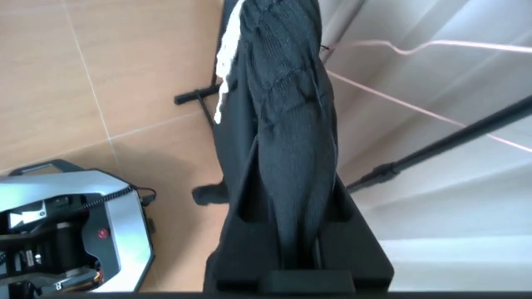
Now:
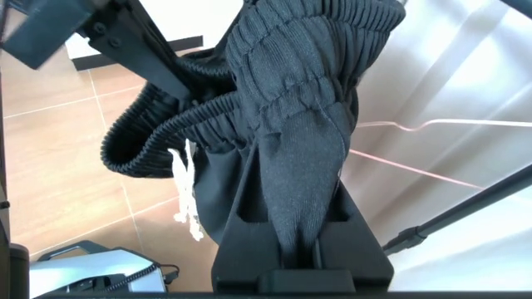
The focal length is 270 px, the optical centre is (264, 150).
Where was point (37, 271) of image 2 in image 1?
[9, 185]
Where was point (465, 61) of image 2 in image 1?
out of view
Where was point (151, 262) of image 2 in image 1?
[128, 184]
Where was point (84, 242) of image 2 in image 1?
[57, 161]
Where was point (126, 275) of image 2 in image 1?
[102, 194]
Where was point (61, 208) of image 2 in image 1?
[33, 126]
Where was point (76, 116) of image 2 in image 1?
[42, 26]
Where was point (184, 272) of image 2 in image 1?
[161, 196]
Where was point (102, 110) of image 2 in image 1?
[73, 22]
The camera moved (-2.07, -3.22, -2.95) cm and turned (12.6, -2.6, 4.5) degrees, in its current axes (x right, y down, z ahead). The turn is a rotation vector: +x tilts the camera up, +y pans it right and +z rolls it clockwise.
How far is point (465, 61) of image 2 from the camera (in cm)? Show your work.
In image 1: out of view, so can't triangulate
Estimated depth ≈ 55.4 cm
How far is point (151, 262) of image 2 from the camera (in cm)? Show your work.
In image 1: (128, 184)
Lens distortion: small
Corrected for the turn = (128, 184) rotated by (-12.6, 2.6, -4.5) degrees = (141, 256)
Disparity in x = 141 − 151 = -10 px
Pixels from centre = 141 − 264 = -123 px
Depth = (focal length × move right − pixels from centre × move ahead) / disparity = (270 × (-2.07) − (-123) × (-2.95)) / (-10) = (-558.9 − 362.85) / (-10) = -921.75 / (-10) = 92.2 cm
